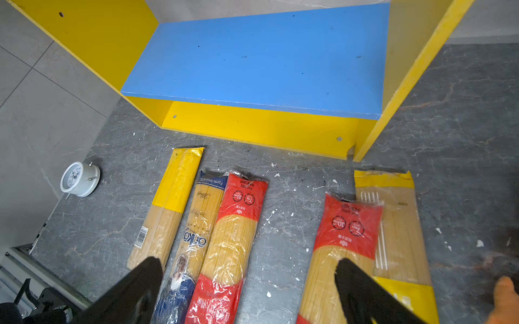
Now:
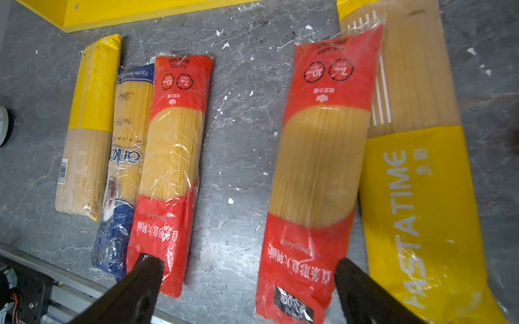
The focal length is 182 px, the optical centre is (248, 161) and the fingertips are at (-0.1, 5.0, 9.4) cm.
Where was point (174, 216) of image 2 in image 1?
[229, 300]
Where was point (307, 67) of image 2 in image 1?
[334, 216]
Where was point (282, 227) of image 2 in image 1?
out of view
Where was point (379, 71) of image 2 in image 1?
[380, 232]
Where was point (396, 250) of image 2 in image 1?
out of view
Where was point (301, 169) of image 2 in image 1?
[326, 289]
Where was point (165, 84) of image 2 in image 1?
[235, 197]
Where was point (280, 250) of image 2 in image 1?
out of view
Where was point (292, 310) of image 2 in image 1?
out of view
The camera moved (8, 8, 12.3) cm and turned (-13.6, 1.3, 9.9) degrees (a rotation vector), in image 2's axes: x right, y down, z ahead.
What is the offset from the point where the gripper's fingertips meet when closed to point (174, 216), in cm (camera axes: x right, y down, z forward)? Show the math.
Match in image 1: (229, 300)
Lens distortion: small
Corrected for the turn = (229, 300) rotated by (13.6, -1.3, -9.9) degrees = (245, 243)
Shift in x = 245 − 174 = 71 px
Pixels from centre = 245 − 248 = -3 px
Depth = (focal length × move right − pixels from centre × move ahead) / shift = (182 × 8 − (-3) × 12.3) / 71 = (1456 − (-36.9)) / 71 = 1492.9 / 71 = 21.0 cm
Right of the camera ≈ -8.5 cm
Down from the camera ≈ 5.9 cm
From the fingertips = (right, down, depth) − fingertips = (-8.5, 5.9, 21.0) − (-0.1, 5.0, 9.4) = (-8.4, 0.9, 11.6) cm
If I closed now, would that point be between the fingertips? no
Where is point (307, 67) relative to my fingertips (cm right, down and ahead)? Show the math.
Match in image 1: (334, 216)
Lens distortion: small, but non-square pixels can throw off triangulation
Depth by eye ≈ 19.0 cm
Right of the camera ≈ 6.2 cm
Down from the camera ≈ -9.3 cm
From the fingertips = (right, down, depth) − fingertips = (6.2, -9.3, 19.0) − (-0.1, 5.0, 9.4) = (6.3, -14.3, 9.6) cm
If I closed now, would that point be between the fingertips? no
